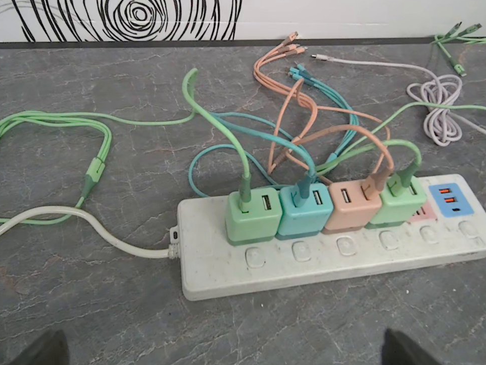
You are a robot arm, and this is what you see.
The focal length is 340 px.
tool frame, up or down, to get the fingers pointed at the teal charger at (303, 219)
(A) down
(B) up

(A) down

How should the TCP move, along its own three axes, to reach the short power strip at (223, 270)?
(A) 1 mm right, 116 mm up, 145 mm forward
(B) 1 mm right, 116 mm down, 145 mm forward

(B) 1 mm right, 116 mm down, 145 mm forward

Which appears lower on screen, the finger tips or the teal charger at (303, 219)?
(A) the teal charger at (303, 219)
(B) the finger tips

(B) the finger tips

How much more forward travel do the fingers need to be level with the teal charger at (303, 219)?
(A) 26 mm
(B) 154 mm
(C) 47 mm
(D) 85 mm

(B) 154 mm

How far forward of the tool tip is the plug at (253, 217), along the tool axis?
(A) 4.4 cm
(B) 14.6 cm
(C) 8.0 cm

(B) 14.6 cm

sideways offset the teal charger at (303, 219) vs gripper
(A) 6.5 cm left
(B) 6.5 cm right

(B) 6.5 cm right

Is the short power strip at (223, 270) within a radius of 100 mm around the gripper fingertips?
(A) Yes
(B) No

(B) No

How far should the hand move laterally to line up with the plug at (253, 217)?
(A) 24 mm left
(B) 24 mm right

(B) 24 mm right

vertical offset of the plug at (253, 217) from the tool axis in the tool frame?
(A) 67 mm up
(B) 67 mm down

(B) 67 mm down

